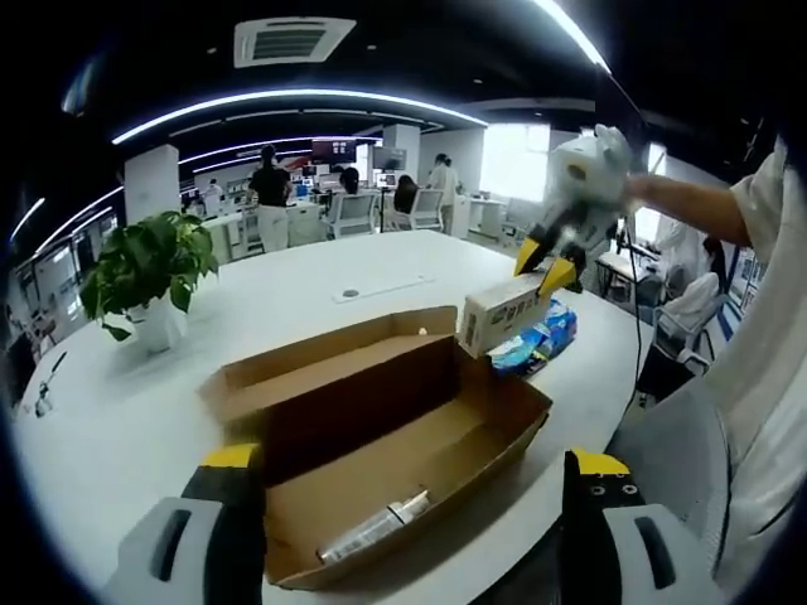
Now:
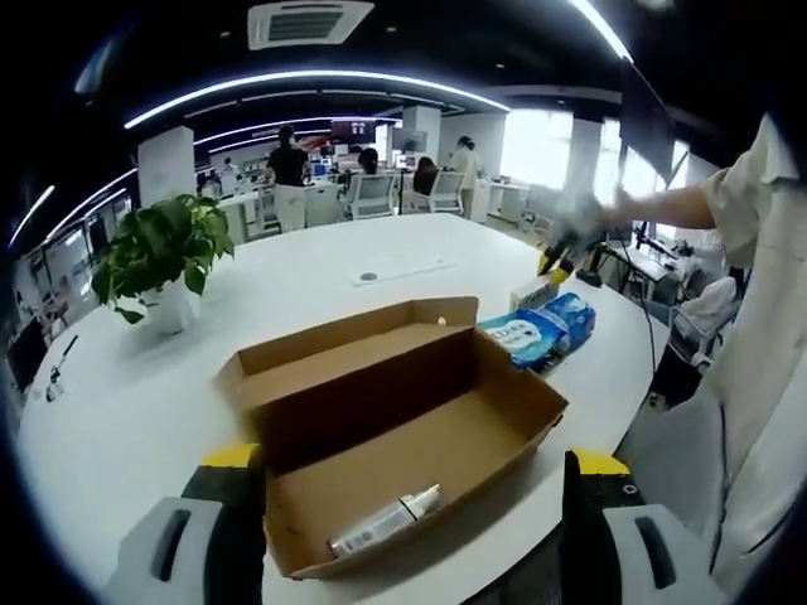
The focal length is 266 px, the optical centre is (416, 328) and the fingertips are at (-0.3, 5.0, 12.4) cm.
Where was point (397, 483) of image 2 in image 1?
[385, 490]
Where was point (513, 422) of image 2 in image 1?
[498, 425]
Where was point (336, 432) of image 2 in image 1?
[322, 443]
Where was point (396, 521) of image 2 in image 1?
[385, 528]
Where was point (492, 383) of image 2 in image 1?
[475, 389]
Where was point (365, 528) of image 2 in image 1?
[354, 537]
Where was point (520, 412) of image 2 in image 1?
[504, 415]
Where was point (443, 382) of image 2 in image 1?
[426, 390]
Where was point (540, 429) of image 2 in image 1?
[524, 429]
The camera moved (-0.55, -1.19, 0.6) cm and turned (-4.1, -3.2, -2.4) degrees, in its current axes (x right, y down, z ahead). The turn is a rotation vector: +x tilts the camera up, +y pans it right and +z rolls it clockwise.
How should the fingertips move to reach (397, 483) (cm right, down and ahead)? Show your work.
Match in image 1: (385, 490)
Lens distortion: too large to triangulate
Depth ~ 24.4 cm
Right of the camera ~ -2.0 cm
Down from the camera ~ 16.1 cm
From the fingertips = (right, down, depth) - fingertips = (-2.0, 16.1, 24.4) - (-0.3, 5.0, 12.4) = (-1.7, 11.1, 12.0) cm
Would the fingertips close on that exact spot? no
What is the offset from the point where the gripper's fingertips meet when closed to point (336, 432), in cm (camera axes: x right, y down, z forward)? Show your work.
Match in image 1: (322, 443)
Lens distortion: too large to triangulate
Depth ~ 27.6 cm
Right of the camera ~ -9.1 cm
Down from the camera ~ 11.8 cm
From the fingertips = (right, down, depth) - fingertips = (-9.1, 11.8, 27.6) - (-0.3, 5.0, 12.4) = (-8.8, 6.8, 15.2) cm
Would the fingertips close on that exact spot? no
